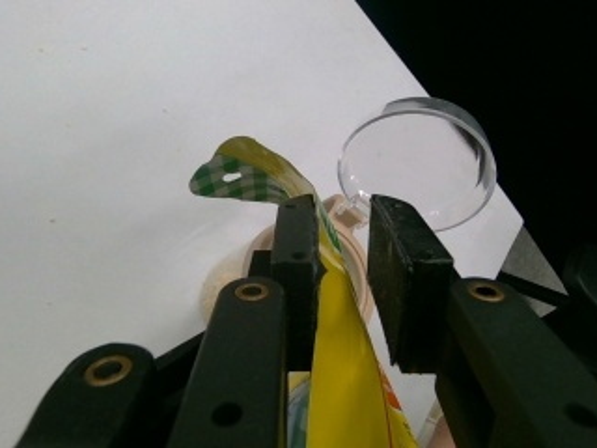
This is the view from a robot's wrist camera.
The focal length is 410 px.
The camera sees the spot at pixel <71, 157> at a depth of 0.27 m.
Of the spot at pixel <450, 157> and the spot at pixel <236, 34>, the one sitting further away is the spot at pixel <236, 34>.
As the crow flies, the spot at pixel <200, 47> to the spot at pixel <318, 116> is 0.12 m.
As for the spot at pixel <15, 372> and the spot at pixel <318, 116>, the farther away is the spot at pixel <318, 116>.
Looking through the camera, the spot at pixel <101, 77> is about 0.30 m away.
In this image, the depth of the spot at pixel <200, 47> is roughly 0.35 m.
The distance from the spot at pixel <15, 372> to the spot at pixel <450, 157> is 0.26 m.
